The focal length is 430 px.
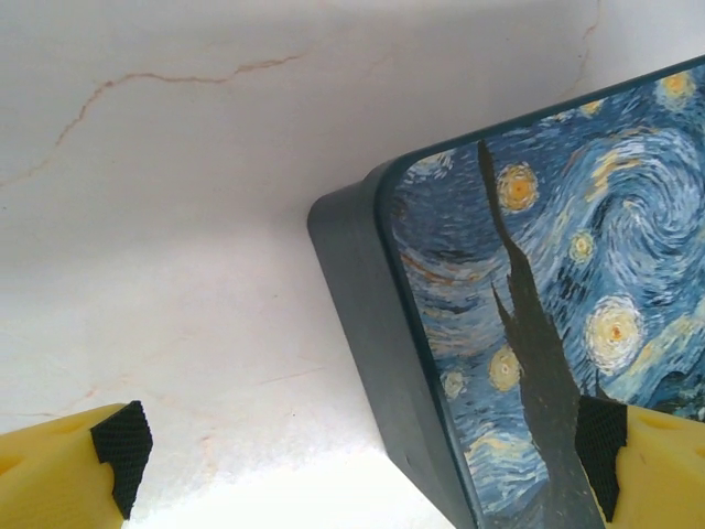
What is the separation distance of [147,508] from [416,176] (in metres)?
0.149

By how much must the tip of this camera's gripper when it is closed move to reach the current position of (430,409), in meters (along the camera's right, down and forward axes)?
(0.018, 0.003, 0.018)

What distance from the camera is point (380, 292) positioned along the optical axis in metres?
0.115

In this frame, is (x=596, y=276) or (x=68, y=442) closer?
(x=68, y=442)

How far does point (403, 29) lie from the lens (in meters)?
0.181

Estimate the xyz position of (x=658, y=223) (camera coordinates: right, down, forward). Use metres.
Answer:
(0.093, -0.012, 0.131)

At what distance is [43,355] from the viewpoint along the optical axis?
14.1cm

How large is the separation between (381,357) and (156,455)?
0.090 meters

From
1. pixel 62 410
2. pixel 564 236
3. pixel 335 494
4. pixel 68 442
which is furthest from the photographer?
pixel 335 494

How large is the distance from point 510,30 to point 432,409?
18.0cm

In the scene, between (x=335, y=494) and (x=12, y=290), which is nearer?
(x=12, y=290)

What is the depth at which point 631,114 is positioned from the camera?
0.411 feet

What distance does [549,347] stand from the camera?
119 mm

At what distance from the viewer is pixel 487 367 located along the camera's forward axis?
0.367ft

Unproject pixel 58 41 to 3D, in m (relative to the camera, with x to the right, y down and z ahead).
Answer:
(-0.096, -0.072, 0.140)

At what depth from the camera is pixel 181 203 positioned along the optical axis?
0.154m

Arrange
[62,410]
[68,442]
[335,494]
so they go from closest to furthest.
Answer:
[68,442]
[62,410]
[335,494]

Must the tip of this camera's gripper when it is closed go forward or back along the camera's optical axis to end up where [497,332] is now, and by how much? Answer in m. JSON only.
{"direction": "forward", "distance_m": 0.019}

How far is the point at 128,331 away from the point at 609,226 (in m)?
0.158

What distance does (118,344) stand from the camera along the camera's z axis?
0.488ft

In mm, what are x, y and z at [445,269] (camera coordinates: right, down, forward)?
(23, 1, 106)

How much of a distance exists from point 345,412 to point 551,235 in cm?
10.9

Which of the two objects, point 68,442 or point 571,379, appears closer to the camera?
point 68,442

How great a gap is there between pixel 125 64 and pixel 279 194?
68 mm

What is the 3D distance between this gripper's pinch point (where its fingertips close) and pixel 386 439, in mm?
93

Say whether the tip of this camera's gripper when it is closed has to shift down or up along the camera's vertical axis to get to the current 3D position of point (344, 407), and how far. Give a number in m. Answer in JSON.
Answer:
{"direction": "down", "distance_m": 0.024}

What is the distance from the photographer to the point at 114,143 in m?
0.146
